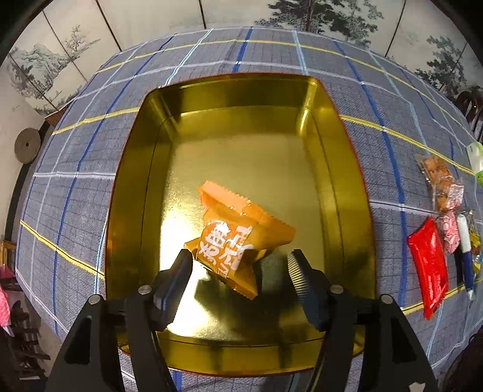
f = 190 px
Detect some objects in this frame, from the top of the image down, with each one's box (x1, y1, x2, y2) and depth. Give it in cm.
- gold metal tray: [106, 74, 375, 375]; 17.6 cm
- orange snack packet: [185, 181, 295, 299]; 10.2 cm

